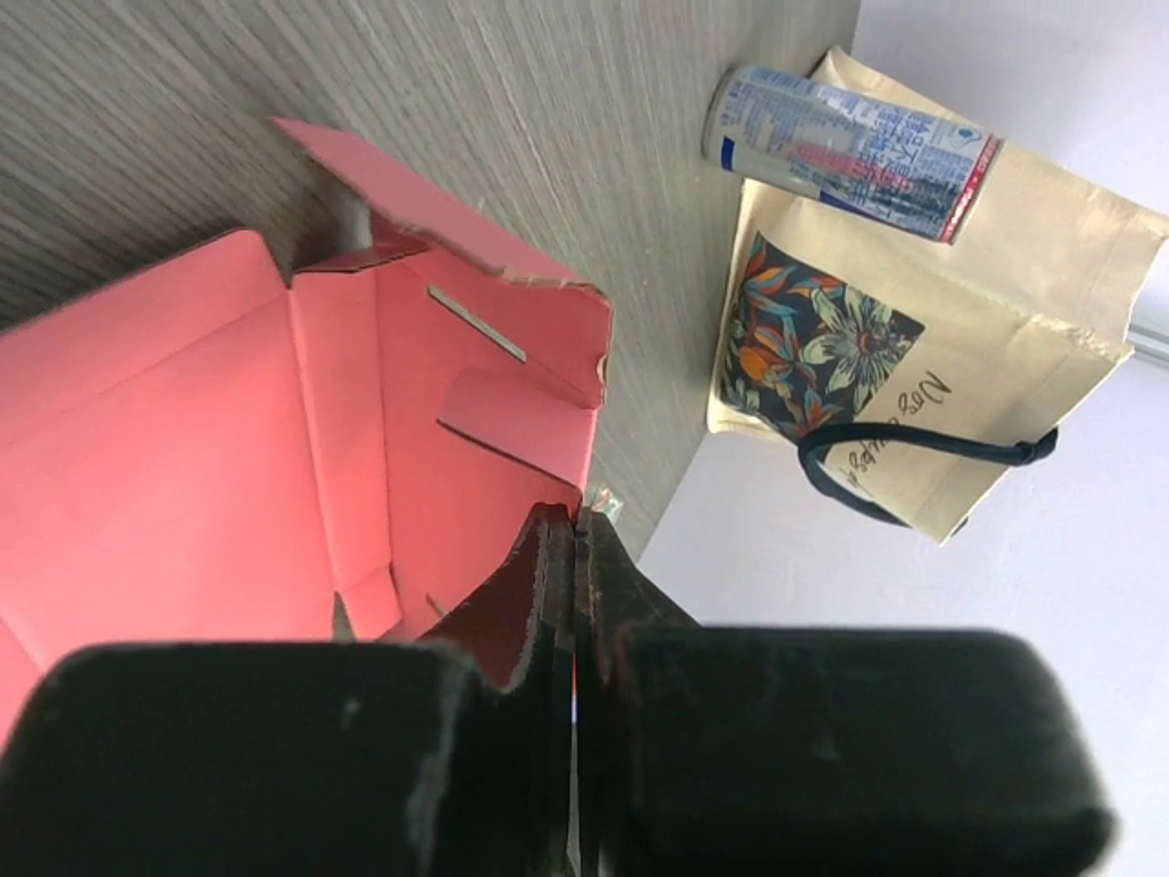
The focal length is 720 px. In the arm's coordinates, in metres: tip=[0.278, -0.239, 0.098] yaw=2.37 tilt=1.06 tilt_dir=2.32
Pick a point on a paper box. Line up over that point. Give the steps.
Paper box: at (238, 448)
Going straight down, the gripper lands at: (273, 384)
Error right in the picture ≈ -0.015 m
Error up in the picture ≈ -0.009 m
Picture right, in the arm's axes = (cos(yaw), sin(yaw)) = (cos(2.37), sin(2.37)) = (-0.717, 0.697)
Picture up, in the arm's axes = (-sin(yaw), cos(yaw)) = (-0.697, -0.717)
Move = error right × picture right + error up × picture up = -0.015 × (-0.717, 0.697) + (-0.009) × (-0.697, -0.717) = (0.017, -0.004) m
Goal = tip + move = (0.278, -0.239) + (0.017, -0.004) = (0.295, -0.243) m
Length of the move = √(0.017² + (-0.004)²) = 0.017 m
Lined up already (within 0.02 m)? 0.017 < 0.02, so yes
